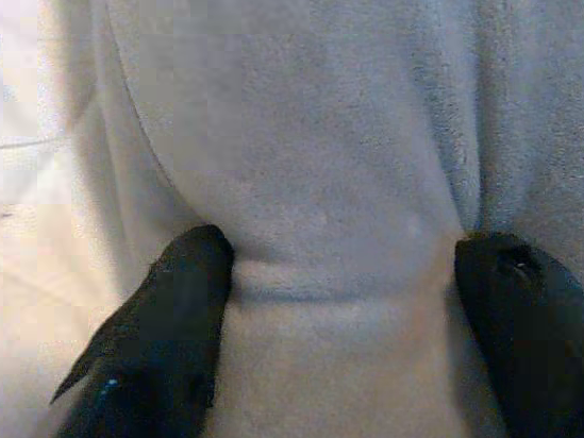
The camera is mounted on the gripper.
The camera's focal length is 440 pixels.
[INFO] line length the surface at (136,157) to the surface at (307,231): 1.5 inches
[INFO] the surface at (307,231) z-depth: 3.1 inches
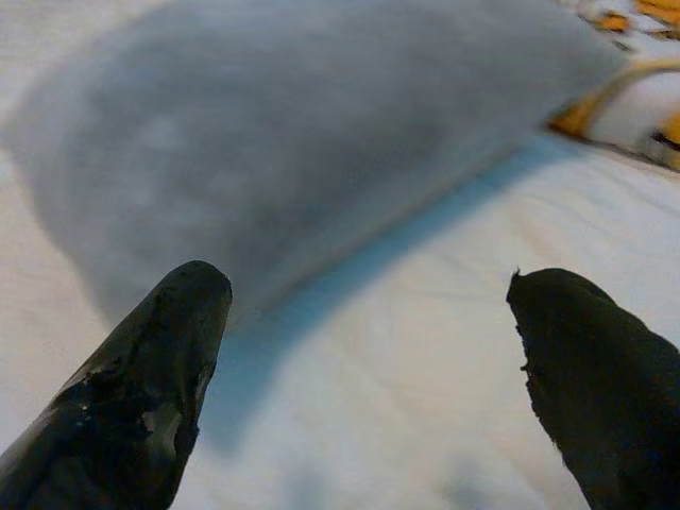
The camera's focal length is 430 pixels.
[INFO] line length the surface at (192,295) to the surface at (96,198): 6.2 inches
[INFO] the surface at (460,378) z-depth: 10.9 inches
